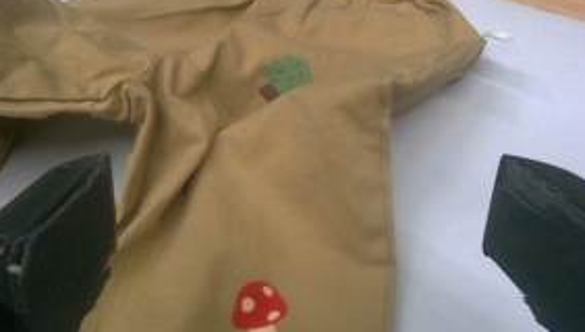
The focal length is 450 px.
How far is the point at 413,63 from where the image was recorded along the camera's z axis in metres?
0.261

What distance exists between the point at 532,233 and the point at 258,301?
0.419 ft

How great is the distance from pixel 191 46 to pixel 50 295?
249 millimetres

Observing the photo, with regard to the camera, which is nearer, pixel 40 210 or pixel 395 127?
pixel 40 210

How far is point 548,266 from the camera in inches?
3.15

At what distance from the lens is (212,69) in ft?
0.817

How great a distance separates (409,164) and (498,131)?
5.7 centimetres

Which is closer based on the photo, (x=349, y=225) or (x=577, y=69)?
(x=349, y=225)

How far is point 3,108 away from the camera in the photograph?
0.186 m

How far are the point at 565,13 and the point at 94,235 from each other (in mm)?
406

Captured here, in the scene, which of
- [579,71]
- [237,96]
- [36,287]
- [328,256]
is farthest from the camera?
[579,71]

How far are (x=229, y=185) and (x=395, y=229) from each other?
3.16 inches

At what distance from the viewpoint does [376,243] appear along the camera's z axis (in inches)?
7.93

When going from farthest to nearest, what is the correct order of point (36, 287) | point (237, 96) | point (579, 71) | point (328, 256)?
1. point (579, 71)
2. point (237, 96)
3. point (328, 256)
4. point (36, 287)

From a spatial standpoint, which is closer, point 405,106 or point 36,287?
point 36,287

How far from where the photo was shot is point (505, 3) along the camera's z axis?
34.1cm

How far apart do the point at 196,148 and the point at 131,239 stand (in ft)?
0.181

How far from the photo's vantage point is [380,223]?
20.4 centimetres

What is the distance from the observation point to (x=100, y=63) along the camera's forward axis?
21.9cm

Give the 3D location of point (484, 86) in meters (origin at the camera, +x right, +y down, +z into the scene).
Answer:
(0.115, -0.048, 0.280)

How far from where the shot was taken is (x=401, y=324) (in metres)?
0.187

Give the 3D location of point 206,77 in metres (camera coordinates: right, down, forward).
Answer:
(-0.048, -0.049, 0.244)

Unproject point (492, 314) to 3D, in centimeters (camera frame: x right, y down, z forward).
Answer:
(8.0, 5.9, 18.9)
